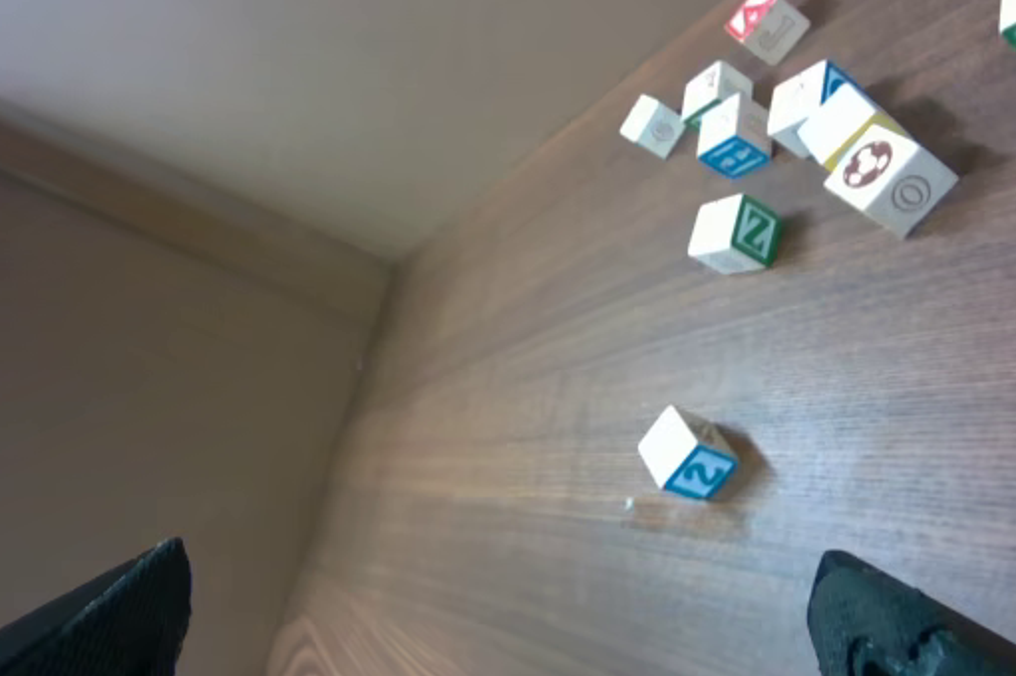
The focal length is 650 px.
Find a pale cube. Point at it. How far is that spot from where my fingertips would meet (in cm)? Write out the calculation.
Where the fingertips would meet: pixel (499, 581), depth ≈ 9.5 cm
Pale cube: pixel (889, 179), depth ≈ 25.4 cm
Ahead = object depth - fingertip depth = 25.4 - 9.5 = 15.9 cm
Right of the fingertips ≈ 15.5 cm
Down from the fingertips ≈ -10.0 cm
Straight-line distance = sqrt(ahead^2 + right^2 + down^2) = sqrt(15.9^2 + 15.5^2 + (-10.0)^2) = 24.4 cm
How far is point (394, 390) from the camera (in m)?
0.836
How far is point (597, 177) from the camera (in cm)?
54.8
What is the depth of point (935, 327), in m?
0.247
